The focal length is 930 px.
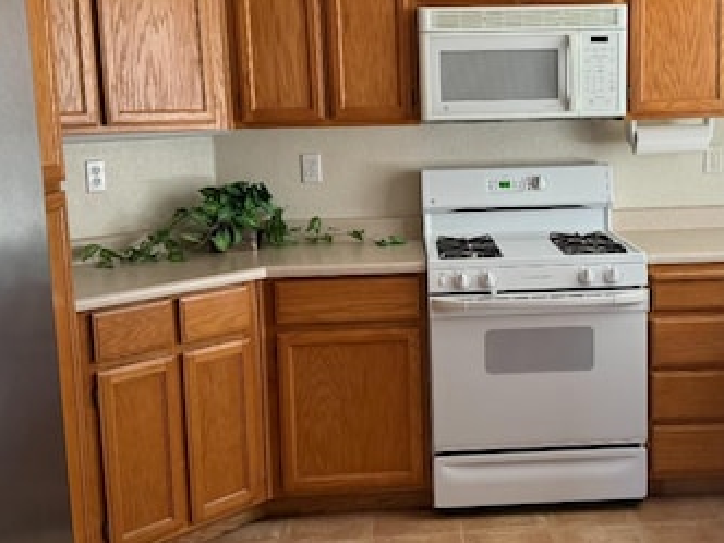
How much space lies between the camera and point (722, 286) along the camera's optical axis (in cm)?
309

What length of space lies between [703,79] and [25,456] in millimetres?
2548

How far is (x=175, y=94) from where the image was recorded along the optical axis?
3.16 m

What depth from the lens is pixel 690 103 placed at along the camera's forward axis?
128 inches

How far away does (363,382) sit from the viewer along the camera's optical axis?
10.5ft

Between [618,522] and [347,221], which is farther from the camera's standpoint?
[347,221]

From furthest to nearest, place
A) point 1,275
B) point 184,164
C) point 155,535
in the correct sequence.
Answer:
point 184,164
point 155,535
point 1,275

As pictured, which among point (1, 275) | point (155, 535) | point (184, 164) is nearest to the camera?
point (1, 275)

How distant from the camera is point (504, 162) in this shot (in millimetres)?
3610

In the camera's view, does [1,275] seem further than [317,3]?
No

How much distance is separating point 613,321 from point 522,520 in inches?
29.4

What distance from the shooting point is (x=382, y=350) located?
10.4ft

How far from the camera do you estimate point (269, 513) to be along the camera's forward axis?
3.35m

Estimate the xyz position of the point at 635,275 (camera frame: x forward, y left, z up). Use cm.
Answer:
(302, -91, -2)

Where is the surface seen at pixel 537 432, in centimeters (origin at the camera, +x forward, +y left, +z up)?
(314, -60, -55)

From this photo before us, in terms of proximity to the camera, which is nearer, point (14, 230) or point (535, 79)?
point (14, 230)

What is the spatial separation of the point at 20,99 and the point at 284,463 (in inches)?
69.6

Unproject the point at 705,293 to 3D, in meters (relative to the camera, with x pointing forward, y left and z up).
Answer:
(3.09, -1.18, -0.08)

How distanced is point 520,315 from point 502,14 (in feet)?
3.41

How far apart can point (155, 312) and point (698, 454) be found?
1885 mm

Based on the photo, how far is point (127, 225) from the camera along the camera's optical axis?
3.48 metres

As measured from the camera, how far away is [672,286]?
3.10m

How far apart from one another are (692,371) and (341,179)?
1504 millimetres
